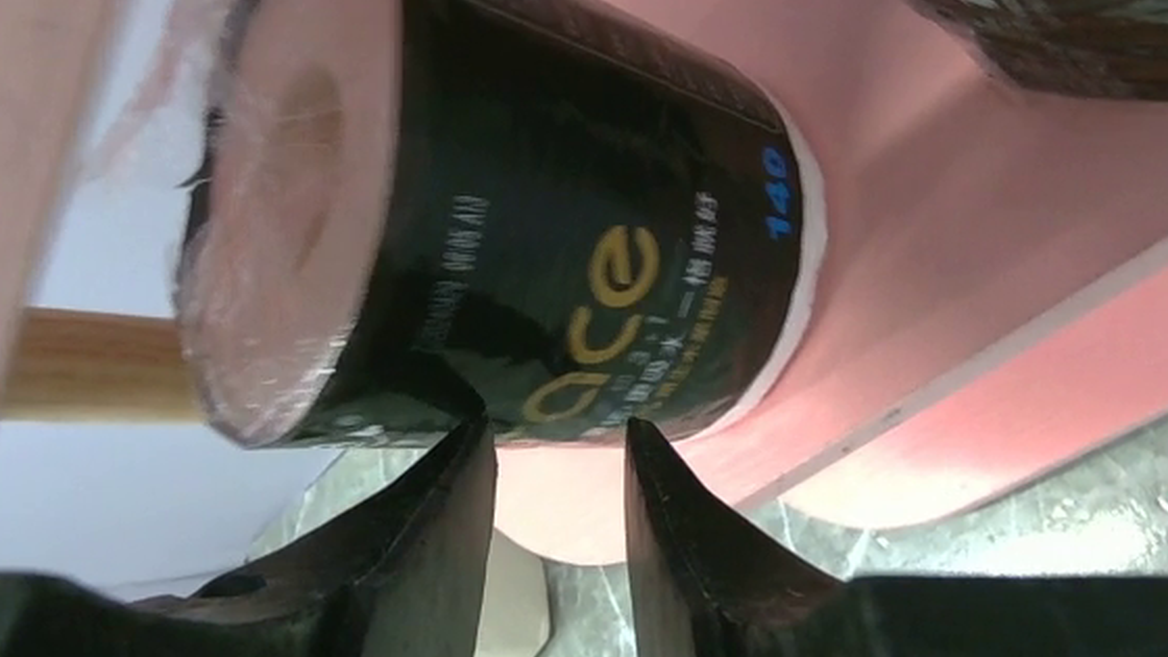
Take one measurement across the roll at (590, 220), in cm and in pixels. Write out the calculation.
Physical size ≈ 12.3 cm
Edges: (208, 142), (816, 266)
Size in the image = √((816 − 208)² + (266 − 142)²) = 621 px
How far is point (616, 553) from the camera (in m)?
0.225
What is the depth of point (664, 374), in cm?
15.9
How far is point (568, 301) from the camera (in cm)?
13.6
